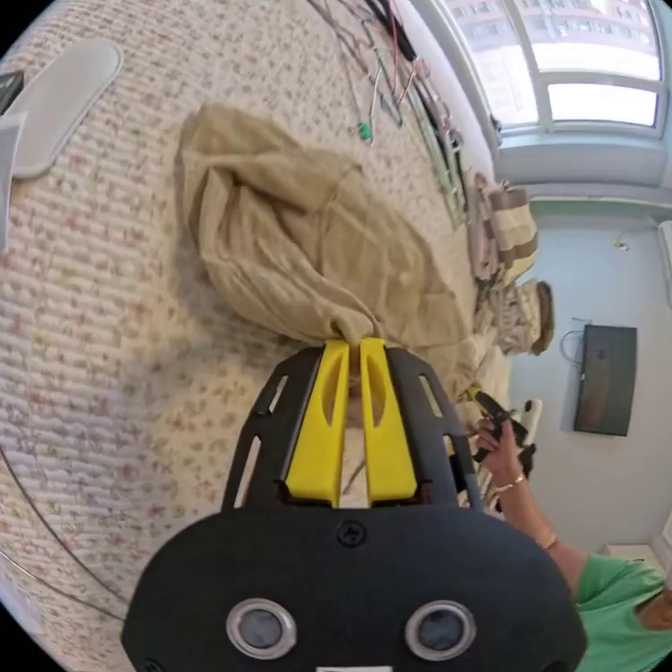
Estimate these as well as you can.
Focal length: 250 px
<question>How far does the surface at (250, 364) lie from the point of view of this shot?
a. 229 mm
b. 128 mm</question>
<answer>a.</answer>
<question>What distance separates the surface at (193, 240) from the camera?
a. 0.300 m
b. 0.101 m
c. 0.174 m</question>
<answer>c.</answer>
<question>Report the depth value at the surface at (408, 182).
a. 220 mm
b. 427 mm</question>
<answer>b.</answer>
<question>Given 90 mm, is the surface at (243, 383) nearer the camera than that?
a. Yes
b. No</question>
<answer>b.</answer>
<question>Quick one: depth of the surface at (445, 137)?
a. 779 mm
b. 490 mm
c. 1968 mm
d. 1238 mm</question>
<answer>b.</answer>
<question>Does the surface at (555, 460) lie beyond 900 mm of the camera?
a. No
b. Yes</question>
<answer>b.</answer>
